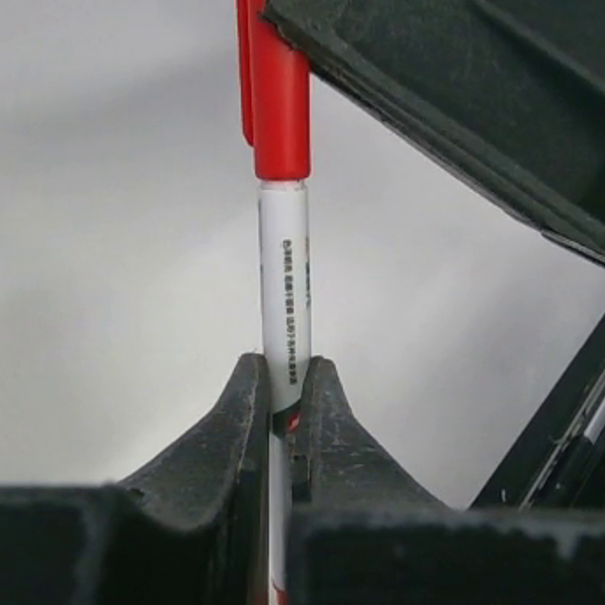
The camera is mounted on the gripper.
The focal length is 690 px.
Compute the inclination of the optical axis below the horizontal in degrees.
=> 50
